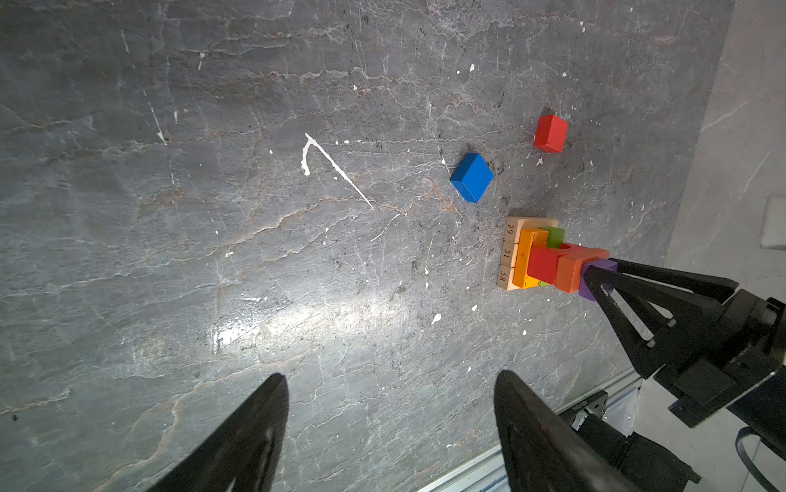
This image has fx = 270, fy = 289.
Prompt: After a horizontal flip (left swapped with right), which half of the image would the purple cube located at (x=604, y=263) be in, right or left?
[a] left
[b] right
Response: a

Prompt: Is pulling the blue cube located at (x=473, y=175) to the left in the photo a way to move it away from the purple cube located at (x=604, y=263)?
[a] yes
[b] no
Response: a

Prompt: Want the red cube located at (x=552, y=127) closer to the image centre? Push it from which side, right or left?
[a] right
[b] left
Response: a

